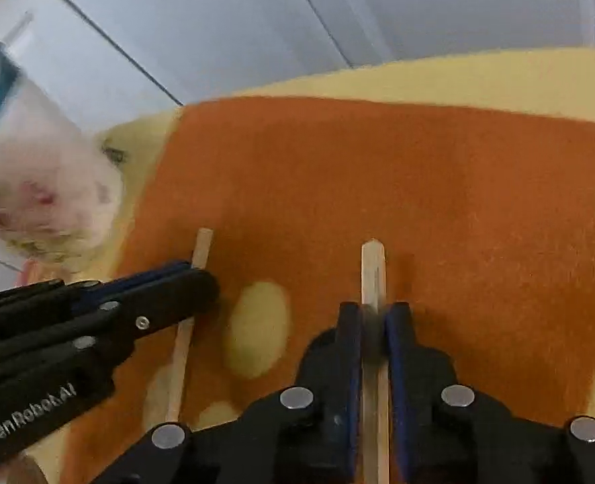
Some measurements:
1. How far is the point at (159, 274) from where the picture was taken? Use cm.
It's about 16.9 cm away.
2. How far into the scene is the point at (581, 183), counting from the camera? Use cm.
Roughly 12.0 cm from the viewpoint.
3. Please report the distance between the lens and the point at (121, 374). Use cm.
Roughly 21.4 cm.
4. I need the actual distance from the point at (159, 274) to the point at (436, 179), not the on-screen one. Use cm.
approx 12.0 cm
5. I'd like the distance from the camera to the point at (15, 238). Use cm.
The camera is 22.3 cm from the point at (15, 238).
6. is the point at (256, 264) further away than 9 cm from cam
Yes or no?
Yes.
